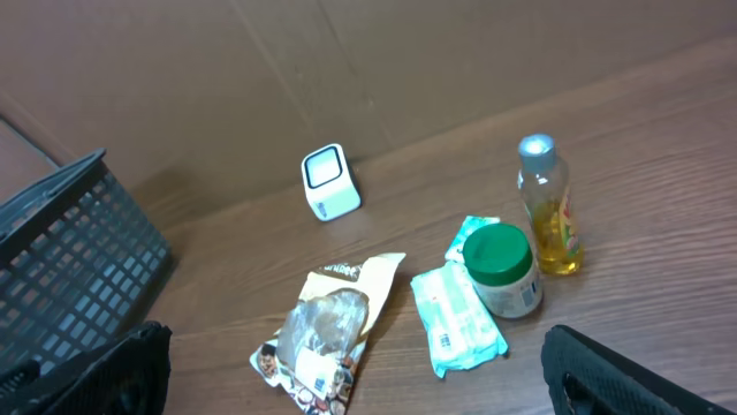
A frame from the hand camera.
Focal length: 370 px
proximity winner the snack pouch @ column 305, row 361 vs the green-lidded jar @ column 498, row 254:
green-lidded jar
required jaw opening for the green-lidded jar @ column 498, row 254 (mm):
60
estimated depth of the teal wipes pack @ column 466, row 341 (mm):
384
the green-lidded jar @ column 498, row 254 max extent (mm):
97
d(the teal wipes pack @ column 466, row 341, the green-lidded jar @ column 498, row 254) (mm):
98
